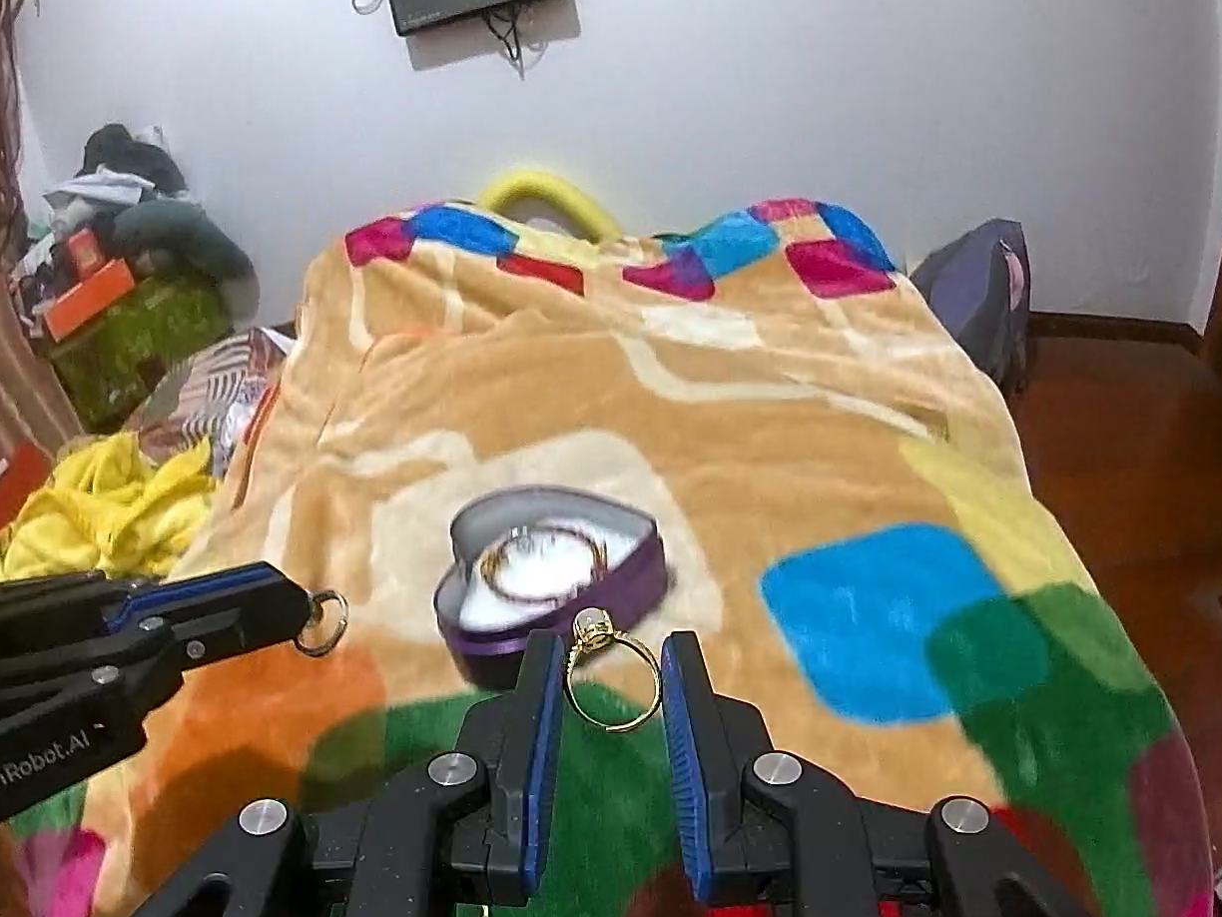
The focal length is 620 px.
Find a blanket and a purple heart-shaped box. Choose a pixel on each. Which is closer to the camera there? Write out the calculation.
Blanket: pixel (752, 378), depth ≈ 39.0 cm
Purple heart-shaped box: pixel (630, 589), depth ≈ 25.6 cm
Compare the depths: 25.6 < 39.0
Closer to the camera: purple heart-shaped box
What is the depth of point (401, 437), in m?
0.398
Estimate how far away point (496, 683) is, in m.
0.242
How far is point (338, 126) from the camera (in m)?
1.287
